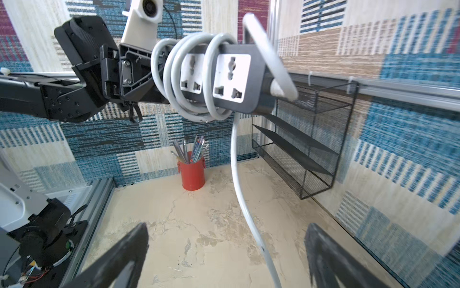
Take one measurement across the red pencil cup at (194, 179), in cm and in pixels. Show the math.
True span ≈ 11.0 cm
Opposite edges: (191, 163), (196, 190)
Apparent span = √((196 − 191)² + (190 − 163)²) = 27 px
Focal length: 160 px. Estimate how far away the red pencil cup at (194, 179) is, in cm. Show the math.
Depth = focal length × true span / apparent span = 160 × 11.0 / 27 = 65.2 cm
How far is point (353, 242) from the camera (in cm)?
44.9
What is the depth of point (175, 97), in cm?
17.0
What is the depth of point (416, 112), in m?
0.322
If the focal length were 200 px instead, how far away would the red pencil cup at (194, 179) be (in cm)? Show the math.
Depth = focal length × true span / apparent span = 200 × 11.0 / 27 = 81.5 cm
